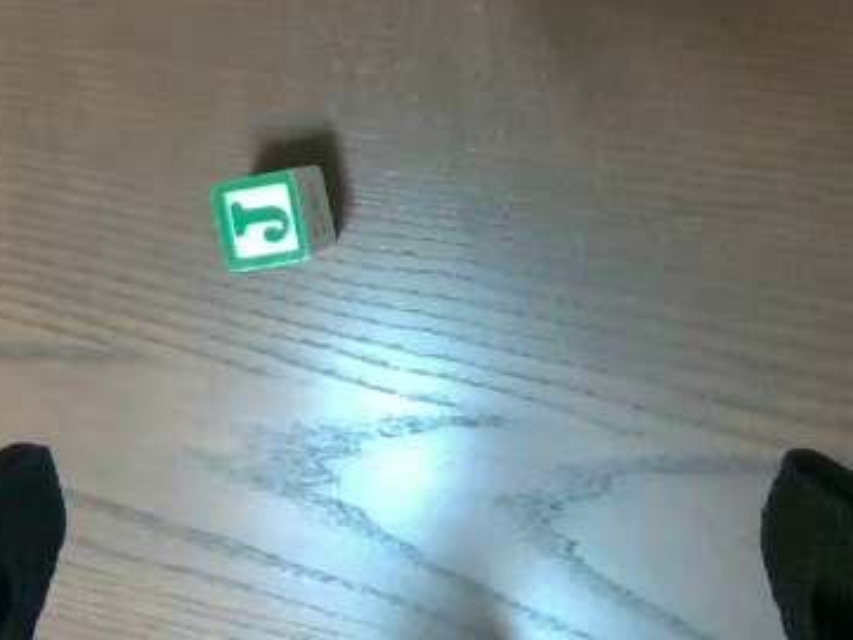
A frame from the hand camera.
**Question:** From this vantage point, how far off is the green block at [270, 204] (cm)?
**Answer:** 24.5 cm.

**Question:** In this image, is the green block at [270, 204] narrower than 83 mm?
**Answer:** Yes.

